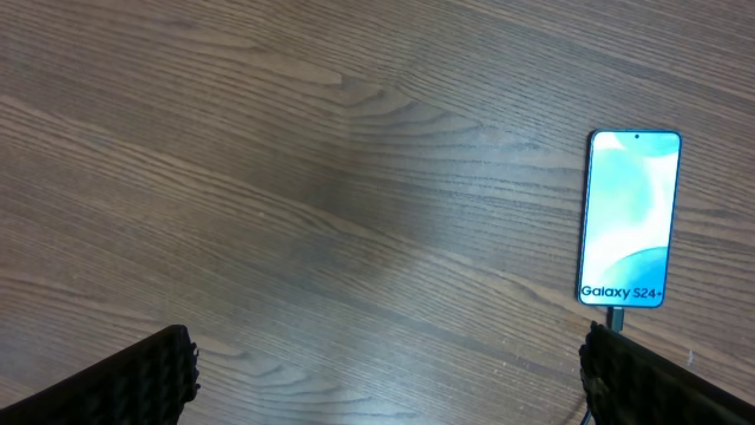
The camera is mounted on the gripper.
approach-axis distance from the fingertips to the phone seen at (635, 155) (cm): 24.8
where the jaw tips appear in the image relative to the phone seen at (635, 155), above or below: below
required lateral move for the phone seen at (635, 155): right
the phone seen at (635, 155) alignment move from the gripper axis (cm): right by 22.3, down by 2.7
